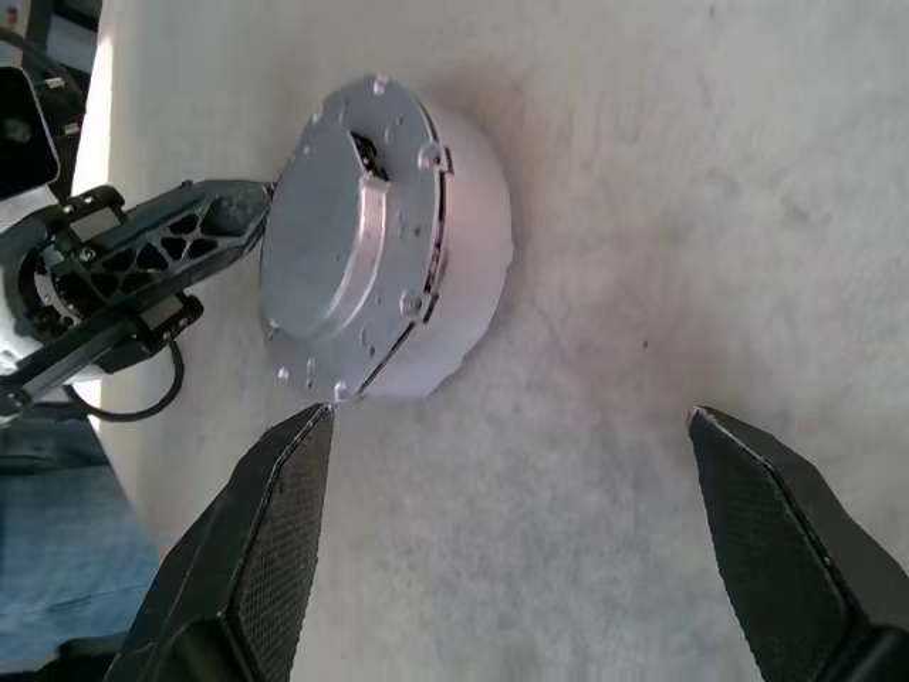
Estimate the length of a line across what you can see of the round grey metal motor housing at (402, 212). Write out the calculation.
Real size ≈ 7.6 cm
Edges: (314, 396), (451, 112)
Size in the image = √((451 - 314)² + (396 - 112)²) = 315 px
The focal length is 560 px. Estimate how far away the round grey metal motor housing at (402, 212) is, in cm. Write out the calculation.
Depth = focal length × real size / size in the image = 560 × 7.6 / 315 = 13.5 cm
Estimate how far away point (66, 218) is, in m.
0.180
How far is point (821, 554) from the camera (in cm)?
6.5
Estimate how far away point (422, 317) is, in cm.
12.1
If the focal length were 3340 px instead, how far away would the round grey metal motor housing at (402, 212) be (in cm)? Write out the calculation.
Depth = focal length × real size / size in the image = 3340 × 7.6 / 315 = 80.6 cm
